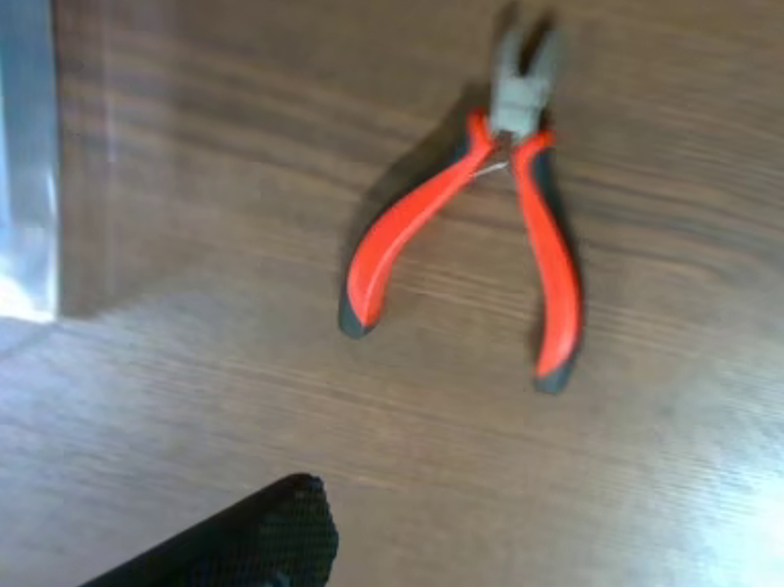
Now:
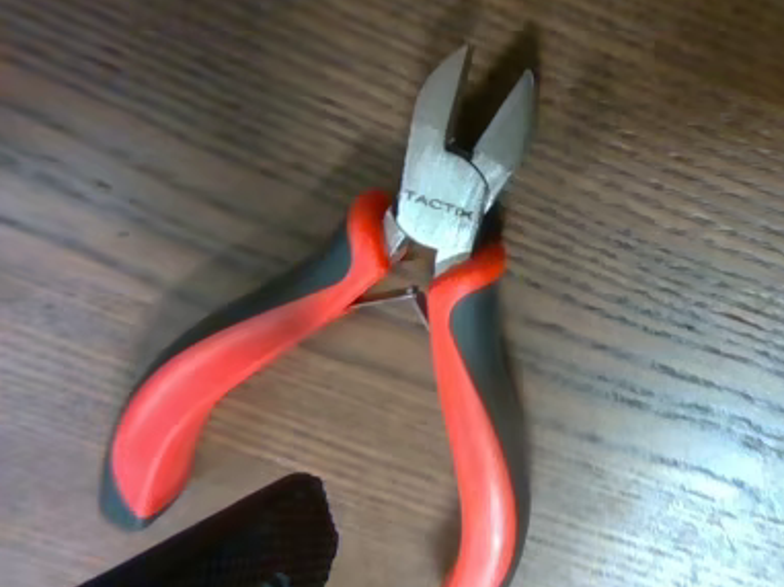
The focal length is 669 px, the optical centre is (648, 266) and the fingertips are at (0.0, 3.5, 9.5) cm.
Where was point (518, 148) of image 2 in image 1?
[554, 72]
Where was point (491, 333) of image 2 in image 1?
[549, 183]
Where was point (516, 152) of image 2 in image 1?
[553, 75]
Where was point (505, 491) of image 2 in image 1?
[571, 282]
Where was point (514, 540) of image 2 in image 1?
[579, 316]
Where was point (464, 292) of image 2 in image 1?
[534, 151]
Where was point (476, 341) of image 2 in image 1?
[541, 185]
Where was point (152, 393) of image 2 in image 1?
[361, 250]
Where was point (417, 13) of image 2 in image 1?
[488, 12]
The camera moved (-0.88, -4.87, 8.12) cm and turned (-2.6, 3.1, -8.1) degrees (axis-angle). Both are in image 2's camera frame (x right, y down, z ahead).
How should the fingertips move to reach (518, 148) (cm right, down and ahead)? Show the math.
In image 1: (554, 72)
Lens distortion: small
Corrected for the turn = (554, 72) rotated by (2.6, -3.1, 8.1) degrees = (546, 23)
Parallax in y = 23 - 148 = -125 px
Pixels from centre = 23 - 266 = -243 px
Depth = (focal length · move down - pixels from centre · move ahead) / parallax = (669 · (-4.87) - (-243) · 8.12) / (-125) = (-3258.03 - (-1973.16)) / (-125) = -1284.87 / (-125) = 10.3 cm
Right of the camera = (x - centre x) · depth / focal length = (518 - 648) · 10.3 / 669 = -2.0 cm
Down from the camera = (y - centre y) · depth / focal length = (148 - 266) · 10.3 / 669 = -1.8 cm
From the fingertips = (right, down, depth) - fingertips = (-2.0, -1.8, 10.3) - (0.0, 3.5, 9.5) = (-2.0, -5.3, 0.8) cm
Between the fingers? no
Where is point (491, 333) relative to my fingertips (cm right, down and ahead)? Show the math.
In image 1: (549, 183)
Lens distortion: small
Corrected for the turn = (549, 183) rotated by (2.6, -3.1, 8.1) degrees = (526, 135)
Parallax in y = 135 - 333 = -198 px
Pixels from centre = 135 - 266 = -131 px
Depth = (focal length · move down - pixels from centre · move ahead) / parallax = (669 · (-4.87) - (-131) · 8.12) / (-198) = (-3258.03 - (-1063.72)) / (-198) = -2194.31 / (-198) = 11.1 cm
Right of the camera = (x - centre x) · depth / focal length = (491 - 648) · 11.1 / 669 = -2.6 cm
Down from the camera = (y - centre y) · depth / focal length = (333 - 266) · 11.1 / 669 = 1.1 cm
From the fingertips = (right, down, depth) - fingertips = (-2.6, 1.1, 11.1) - (0.0, 3.5, 9.5) = (-2.6, -2.4, 1.6) cm
Between the fingers? no
